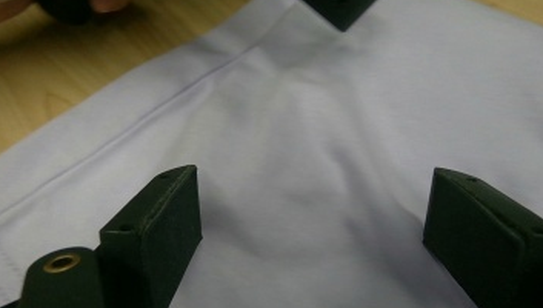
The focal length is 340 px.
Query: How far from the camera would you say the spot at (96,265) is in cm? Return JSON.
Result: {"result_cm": 6.2}
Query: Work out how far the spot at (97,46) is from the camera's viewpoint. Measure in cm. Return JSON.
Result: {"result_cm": 17.7}
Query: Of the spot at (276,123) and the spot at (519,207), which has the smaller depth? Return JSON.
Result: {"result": "spot at (519,207)"}
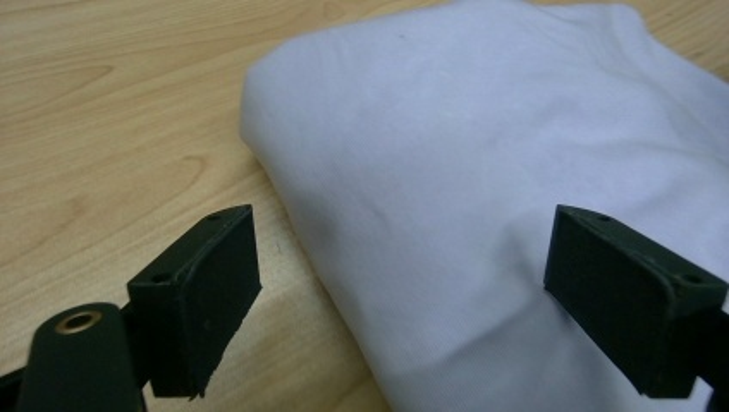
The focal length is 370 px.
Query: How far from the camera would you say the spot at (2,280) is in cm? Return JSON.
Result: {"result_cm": 11.3}
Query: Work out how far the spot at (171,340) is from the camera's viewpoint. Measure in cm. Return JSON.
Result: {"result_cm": 6.3}
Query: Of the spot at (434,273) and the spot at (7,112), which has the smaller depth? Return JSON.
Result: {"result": "spot at (434,273)"}
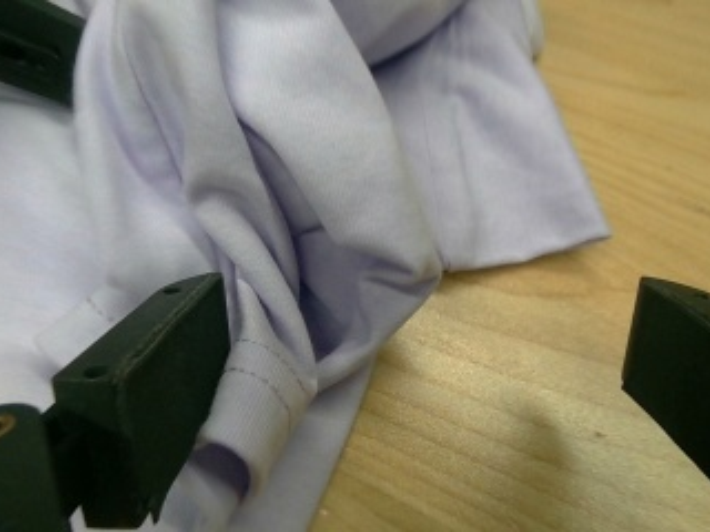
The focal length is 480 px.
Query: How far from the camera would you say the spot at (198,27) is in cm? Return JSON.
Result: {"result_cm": 8.7}
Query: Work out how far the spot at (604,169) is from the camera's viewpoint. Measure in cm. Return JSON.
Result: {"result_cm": 15.5}
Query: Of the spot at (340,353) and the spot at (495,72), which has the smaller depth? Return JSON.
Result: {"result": "spot at (340,353)"}
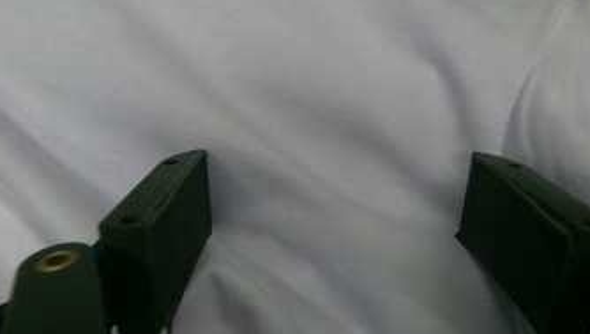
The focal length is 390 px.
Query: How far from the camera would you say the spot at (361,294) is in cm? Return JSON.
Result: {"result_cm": 10.2}
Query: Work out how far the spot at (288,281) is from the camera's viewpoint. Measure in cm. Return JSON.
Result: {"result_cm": 10.4}
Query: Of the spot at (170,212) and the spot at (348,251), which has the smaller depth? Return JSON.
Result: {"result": "spot at (170,212)"}
